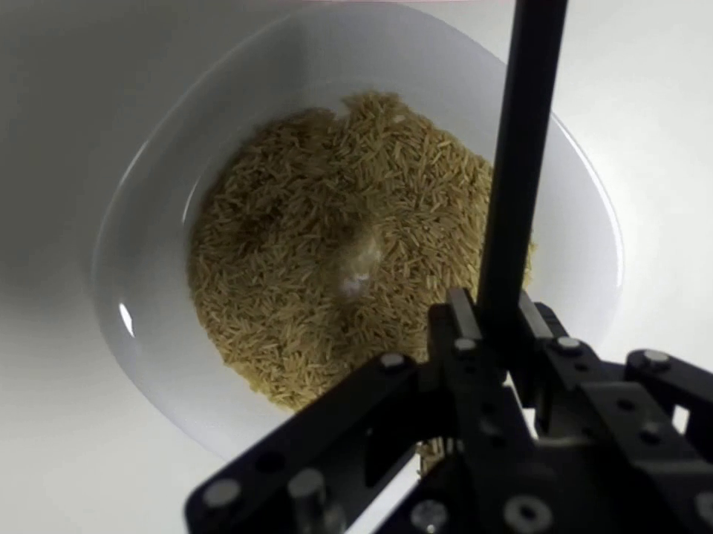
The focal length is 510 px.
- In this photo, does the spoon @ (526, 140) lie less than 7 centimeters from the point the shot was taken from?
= No.
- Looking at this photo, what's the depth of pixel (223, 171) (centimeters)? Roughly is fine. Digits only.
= 22
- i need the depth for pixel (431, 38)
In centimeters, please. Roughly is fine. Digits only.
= 20
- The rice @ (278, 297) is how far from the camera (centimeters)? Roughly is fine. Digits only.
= 24
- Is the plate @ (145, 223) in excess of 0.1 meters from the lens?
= Yes.
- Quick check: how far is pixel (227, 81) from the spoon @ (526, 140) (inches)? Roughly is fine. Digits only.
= 5
